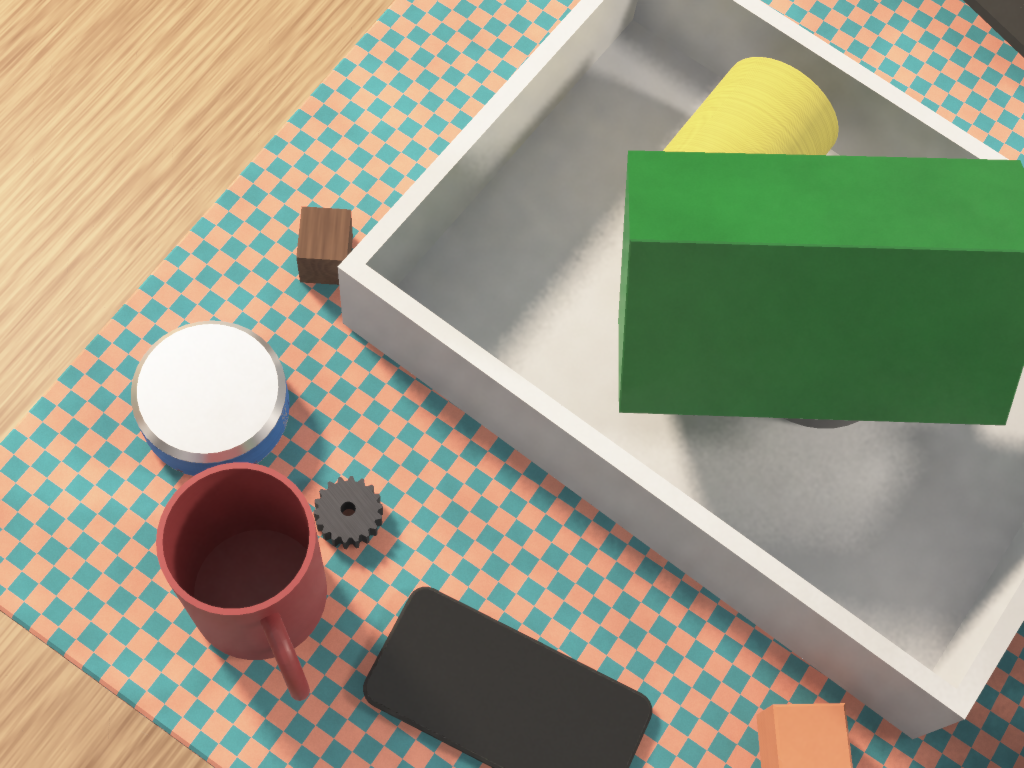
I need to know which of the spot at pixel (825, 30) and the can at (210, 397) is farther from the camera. The spot at pixel (825, 30) is further.
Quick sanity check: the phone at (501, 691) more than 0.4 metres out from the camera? yes
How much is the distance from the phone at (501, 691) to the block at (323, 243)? Close to 0.275 metres.
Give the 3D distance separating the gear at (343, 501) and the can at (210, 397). About 0.093 metres apart.
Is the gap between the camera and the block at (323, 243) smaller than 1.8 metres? yes
